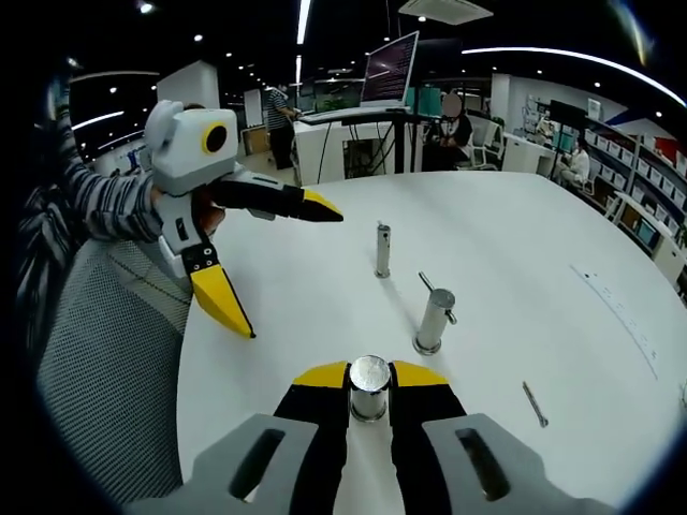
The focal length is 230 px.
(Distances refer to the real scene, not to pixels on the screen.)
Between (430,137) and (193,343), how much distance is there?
232.3 centimetres

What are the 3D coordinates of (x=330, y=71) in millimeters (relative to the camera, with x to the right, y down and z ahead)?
(-659, -4557, 3959)

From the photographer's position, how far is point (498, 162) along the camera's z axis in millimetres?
2709

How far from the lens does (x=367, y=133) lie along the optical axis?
1705mm

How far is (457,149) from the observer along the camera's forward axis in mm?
1895

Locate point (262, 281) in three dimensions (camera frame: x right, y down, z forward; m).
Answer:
(-0.117, 0.023, 0.262)

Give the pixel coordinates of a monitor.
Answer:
(391,67)

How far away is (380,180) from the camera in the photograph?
51.6 centimetres

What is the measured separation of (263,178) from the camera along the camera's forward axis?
205mm

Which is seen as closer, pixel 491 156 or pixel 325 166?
pixel 325 166

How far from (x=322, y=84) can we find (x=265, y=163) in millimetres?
2503

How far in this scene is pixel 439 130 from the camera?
6.014ft

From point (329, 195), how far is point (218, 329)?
0.339 metres

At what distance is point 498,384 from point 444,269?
15.4cm

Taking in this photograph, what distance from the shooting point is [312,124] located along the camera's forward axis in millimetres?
438

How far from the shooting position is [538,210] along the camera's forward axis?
415mm

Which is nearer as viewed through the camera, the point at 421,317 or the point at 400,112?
the point at 421,317

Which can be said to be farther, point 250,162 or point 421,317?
point 250,162
